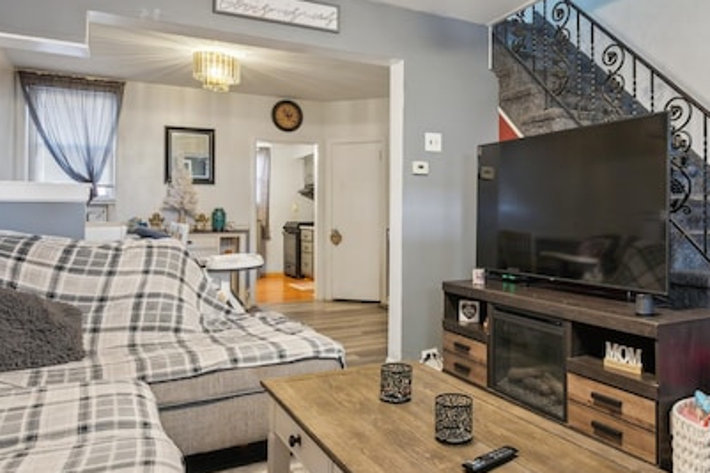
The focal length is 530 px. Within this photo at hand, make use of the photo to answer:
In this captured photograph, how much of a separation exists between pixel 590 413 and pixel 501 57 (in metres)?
2.57

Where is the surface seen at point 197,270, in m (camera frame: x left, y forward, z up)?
(0.80, 2.90, -0.17)

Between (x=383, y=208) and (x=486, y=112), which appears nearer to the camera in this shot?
(x=486, y=112)

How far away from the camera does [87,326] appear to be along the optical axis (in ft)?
8.23

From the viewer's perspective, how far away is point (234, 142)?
674cm

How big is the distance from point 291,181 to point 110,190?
150 inches

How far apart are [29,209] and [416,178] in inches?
86.2

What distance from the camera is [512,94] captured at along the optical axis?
3.72 meters

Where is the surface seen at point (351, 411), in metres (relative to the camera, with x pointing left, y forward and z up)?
(0.00, 1.62, -0.51)

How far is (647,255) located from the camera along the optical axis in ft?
7.25

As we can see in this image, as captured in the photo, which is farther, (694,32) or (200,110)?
(200,110)

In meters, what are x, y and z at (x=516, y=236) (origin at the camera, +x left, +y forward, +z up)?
(-0.95, 3.02, 0.00)

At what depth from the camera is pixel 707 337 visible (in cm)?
209

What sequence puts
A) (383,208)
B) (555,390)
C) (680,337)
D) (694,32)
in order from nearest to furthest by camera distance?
1. (680,337)
2. (555,390)
3. (694,32)
4. (383,208)

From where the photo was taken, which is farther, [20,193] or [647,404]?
[20,193]

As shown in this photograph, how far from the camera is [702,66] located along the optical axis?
10.4 feet

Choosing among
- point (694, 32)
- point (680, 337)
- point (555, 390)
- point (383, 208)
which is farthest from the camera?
point (383, 208)

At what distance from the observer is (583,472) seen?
3.95 ft

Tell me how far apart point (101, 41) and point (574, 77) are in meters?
3.84

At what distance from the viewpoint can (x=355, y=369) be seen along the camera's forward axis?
2068mm

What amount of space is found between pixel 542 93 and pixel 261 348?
2.54 metres

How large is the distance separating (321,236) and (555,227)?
163 inches

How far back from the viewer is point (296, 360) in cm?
240
